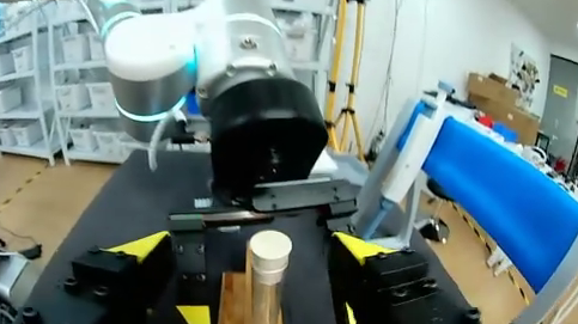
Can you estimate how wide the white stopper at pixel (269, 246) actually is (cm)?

I'd say 1.9 cm.

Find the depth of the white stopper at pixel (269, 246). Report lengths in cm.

12.3 cm.

